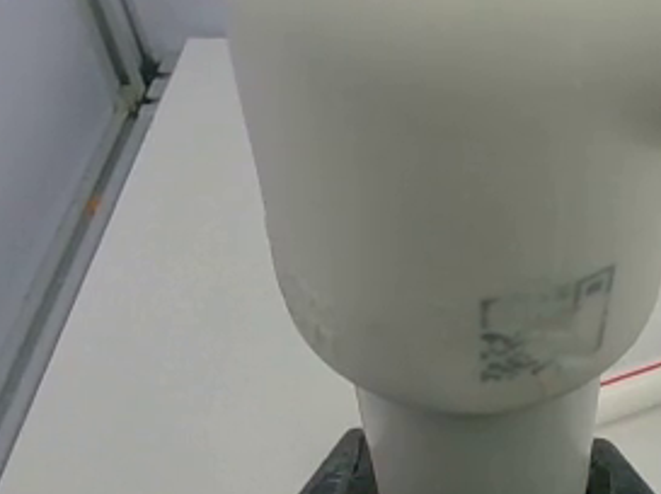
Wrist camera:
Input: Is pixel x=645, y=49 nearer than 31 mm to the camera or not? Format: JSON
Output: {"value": false}
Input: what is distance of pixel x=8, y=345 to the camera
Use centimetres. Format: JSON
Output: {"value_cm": 60.5}
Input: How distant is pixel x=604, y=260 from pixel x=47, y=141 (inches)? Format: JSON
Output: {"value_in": 24.9}
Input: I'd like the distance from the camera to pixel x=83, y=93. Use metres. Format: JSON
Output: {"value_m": 0.713}
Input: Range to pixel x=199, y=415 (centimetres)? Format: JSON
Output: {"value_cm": 50.3}
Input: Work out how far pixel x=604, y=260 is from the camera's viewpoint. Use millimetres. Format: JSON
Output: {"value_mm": 76}
